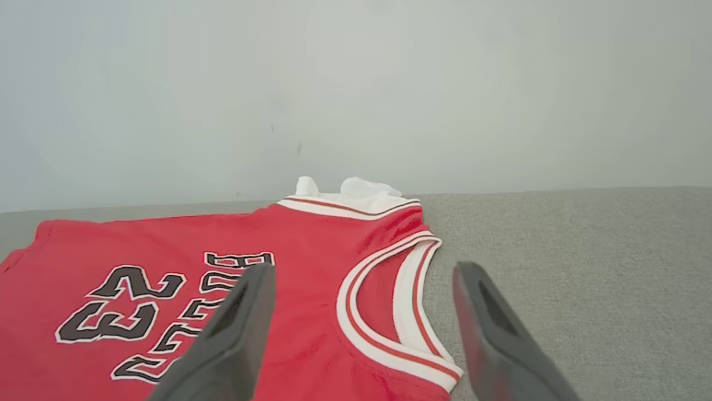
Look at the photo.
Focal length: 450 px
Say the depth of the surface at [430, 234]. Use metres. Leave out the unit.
0.390

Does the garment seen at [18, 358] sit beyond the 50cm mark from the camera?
no

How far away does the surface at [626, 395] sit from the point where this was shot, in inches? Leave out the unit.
9.0

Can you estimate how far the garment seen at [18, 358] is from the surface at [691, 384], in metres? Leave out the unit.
0.429

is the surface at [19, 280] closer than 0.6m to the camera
yes

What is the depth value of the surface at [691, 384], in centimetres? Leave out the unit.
22.8

